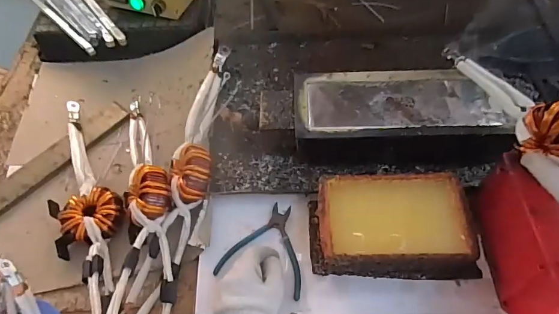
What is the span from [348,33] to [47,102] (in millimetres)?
645

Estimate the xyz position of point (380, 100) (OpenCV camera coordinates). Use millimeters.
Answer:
(164, -89, 646)

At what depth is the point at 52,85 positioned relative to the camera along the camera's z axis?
855 mm

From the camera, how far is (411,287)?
1.734ft

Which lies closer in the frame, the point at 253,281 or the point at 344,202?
the point at 253,281

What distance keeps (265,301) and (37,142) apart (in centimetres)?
57.2

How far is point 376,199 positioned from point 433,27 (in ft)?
1.733

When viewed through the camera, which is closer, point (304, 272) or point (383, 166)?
point (304, 272)

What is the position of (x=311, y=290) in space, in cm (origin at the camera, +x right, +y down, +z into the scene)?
(4.5, 18.8, 53.7)

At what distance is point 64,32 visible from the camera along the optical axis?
864 millimetres

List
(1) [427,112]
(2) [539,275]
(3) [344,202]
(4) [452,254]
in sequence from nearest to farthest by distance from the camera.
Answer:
(2) [539,275]
(4) [452,254]
(3) [344,202]
(1) [427,112]

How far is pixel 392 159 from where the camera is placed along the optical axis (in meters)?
0.664

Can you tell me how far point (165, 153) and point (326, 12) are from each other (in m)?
0.506

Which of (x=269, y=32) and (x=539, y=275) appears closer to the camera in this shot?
(x=539, y=275)

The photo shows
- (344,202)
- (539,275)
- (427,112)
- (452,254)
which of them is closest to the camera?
(539,275)

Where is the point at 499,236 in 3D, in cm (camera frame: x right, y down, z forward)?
(29.9, 11.0, 52.5)

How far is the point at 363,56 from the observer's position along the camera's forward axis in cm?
83.1

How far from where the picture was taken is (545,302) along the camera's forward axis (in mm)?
433

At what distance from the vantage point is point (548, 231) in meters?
0.452

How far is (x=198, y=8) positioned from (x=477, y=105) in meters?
0.605

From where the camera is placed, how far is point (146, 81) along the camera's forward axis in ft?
2.762

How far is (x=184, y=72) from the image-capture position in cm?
82.4

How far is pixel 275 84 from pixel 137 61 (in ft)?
1.032
